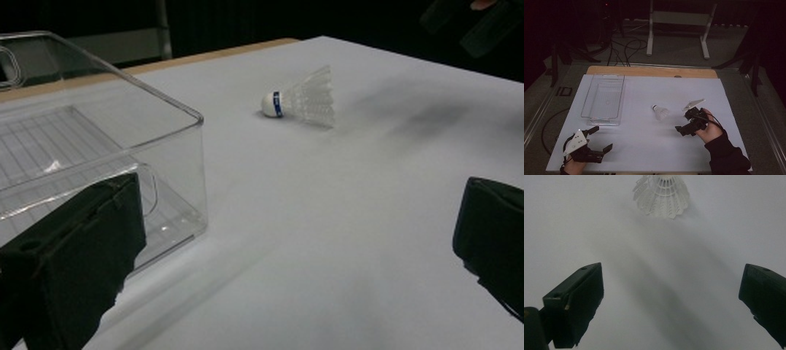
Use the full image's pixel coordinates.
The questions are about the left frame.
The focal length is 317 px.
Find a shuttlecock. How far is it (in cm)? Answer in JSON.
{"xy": [303, 100], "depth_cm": 34.1}
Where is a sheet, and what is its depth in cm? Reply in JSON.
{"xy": [325, 241], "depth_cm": 20.8}
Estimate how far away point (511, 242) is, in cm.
6.9
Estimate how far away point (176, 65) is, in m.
0.49
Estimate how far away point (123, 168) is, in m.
0.14
